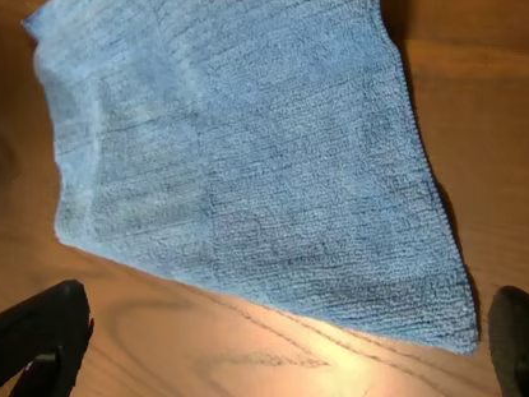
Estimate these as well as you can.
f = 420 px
how far from the blue cloth at (x=247, y=181) are the gripper tips right now
(in cm) Just the number.
Answer:
18.1
